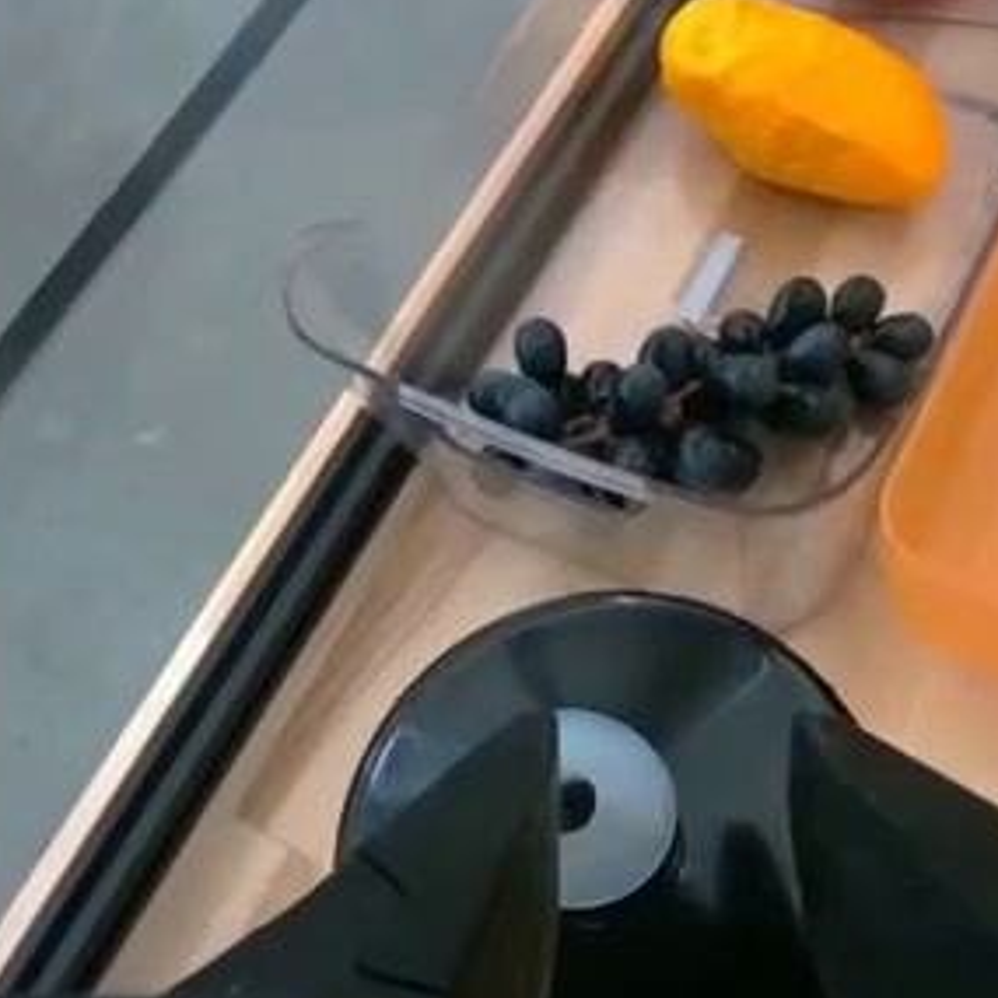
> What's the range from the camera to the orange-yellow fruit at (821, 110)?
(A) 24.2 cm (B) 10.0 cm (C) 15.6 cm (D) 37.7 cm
(D)
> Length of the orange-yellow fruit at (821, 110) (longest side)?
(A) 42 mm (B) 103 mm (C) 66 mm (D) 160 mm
(B)
